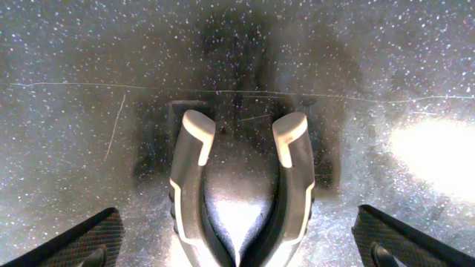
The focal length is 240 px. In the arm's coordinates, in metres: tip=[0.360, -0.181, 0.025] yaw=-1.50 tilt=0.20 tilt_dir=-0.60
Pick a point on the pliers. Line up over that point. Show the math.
Pliers: at (271, 251)
Where the gripper would land: (231, 203)
Error right in the picture: about 0.017 m
Error up in the picture: about -0.016 m
Picture right, in the arm's axes = (cos(yaw), sin(yaw)) = (cos(-1.50), sin(-1.50)) = (0.071, -0.997)
Picture up, in the arm's axes = (-sin(yaw), cos(yaw)) = (0.997, 0.071)
Move = error right * picture right + error up * picture up = 0.017 * (0.071, -0.997) + (-0.016) * (0.997, 0.071) = (-0.015, -0.018) m
New position = tip + move = (0.360, -0.181) + (-0.015, -0.018) = (0.345, -0.199) m
Distance to move = sqrt((-0.015)^2 + (-0.018)^2) = 0.023 m
Lined up before moving (within 0.02 m)? 0.023 >= 0.02, so no
